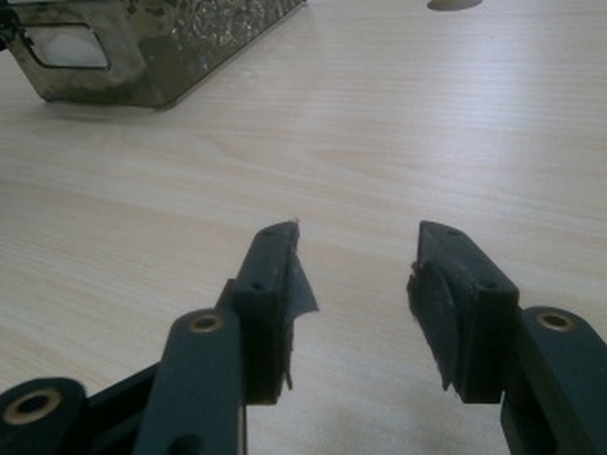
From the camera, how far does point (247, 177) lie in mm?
225

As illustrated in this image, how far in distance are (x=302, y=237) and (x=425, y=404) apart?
0.09 m

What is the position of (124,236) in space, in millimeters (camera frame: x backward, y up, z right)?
(-207, -4, -88)

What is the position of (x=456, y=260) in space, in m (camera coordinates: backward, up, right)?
(-0.081, -0.007, 0.031)

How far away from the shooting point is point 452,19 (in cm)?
34.4

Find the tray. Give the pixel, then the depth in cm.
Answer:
(156,48), 28.2 cm

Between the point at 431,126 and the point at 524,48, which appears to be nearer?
the point at 431,126

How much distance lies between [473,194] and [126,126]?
0.24m

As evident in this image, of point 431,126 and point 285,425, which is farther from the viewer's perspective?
point 431,126

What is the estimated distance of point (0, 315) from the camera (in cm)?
18.1

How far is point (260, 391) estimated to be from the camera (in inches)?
3.00

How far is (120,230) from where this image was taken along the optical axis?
0.691ft

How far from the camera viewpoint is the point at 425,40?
1.052 feet

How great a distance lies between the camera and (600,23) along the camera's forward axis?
0.29 meters

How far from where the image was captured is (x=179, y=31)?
0.29 meters

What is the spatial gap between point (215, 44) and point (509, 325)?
0.32 m

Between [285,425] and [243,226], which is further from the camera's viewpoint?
[243,226]

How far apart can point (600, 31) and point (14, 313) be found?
39.1 cm
